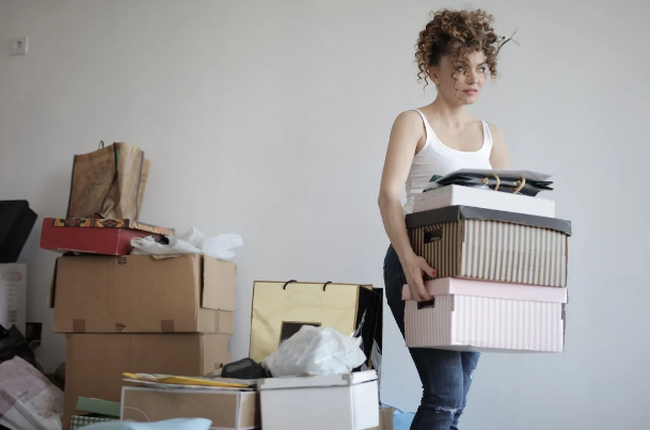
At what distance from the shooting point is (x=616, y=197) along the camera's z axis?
8.41 feet

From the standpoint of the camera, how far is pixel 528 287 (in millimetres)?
1388

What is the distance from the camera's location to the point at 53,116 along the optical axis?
3.28 meters

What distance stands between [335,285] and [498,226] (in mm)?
927

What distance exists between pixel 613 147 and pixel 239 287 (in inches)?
59.3

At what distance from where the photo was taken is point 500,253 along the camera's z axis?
1354 millimetres

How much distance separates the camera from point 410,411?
8.70ft

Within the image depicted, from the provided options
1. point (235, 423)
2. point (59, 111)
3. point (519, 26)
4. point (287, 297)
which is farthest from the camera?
point (59, 111)

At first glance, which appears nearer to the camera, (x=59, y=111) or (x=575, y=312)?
(x=575, y=312)

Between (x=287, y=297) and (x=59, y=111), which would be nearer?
(x=287, y=297)

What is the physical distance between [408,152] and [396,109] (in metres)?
1.33

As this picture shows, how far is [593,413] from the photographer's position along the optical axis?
8.12 ft

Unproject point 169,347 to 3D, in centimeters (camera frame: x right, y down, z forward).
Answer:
(-54, 46, 248)

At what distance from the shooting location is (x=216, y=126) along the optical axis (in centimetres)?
302

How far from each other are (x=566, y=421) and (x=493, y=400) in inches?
9.9

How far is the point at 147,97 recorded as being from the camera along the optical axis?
3.14m

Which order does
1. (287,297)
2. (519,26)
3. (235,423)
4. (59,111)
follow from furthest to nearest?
(59,111) → (519,26) → (287,297) → (235,423)

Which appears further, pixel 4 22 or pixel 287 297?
pixel 4 22

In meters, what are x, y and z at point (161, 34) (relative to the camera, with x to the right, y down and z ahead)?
(-0.72, -0.79, 3.16)

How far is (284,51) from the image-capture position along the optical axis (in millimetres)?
2975

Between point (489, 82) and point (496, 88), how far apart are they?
0.04m

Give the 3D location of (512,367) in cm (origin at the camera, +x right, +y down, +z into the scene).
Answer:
(67, 54, 256)

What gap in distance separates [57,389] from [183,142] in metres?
1.10
